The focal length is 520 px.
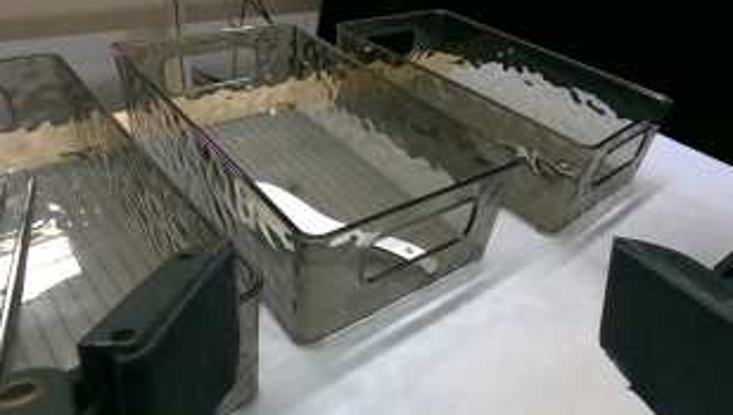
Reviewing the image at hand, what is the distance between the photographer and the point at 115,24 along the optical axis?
1.369 metres

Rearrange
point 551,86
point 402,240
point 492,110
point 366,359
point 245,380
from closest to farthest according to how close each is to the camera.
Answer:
1. point 245,380
2. point 366,359
3. point 402,240
4. point 492,110
5. point 551,86

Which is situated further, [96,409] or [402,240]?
[402,240]

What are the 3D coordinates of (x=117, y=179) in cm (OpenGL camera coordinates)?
(-15.6, 1.8, -32.8)

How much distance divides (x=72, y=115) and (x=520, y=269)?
0.330 m

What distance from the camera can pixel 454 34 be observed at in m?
0.564

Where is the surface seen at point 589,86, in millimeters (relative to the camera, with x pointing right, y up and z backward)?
(205, 111, -471)

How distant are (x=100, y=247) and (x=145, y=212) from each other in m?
0.040

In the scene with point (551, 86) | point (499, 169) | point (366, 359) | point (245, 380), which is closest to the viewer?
point (245, 380)

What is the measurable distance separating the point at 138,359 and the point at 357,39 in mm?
450

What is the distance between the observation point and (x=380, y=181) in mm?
410

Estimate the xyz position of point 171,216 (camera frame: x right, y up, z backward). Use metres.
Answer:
(-0.098, -0.005, -0.263)

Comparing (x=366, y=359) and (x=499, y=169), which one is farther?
(x=499, y=169)

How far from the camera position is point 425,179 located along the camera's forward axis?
380mm

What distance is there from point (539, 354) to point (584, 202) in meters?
0.154

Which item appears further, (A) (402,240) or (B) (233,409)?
(A) (402,240)

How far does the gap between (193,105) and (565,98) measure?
0.341 meters

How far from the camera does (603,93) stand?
464 millimetres

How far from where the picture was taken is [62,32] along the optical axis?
4.306 ft

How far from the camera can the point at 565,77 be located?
486 millimetres

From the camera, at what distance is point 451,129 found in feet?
1.134

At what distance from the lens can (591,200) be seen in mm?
401

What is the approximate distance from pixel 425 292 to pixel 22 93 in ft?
0.963
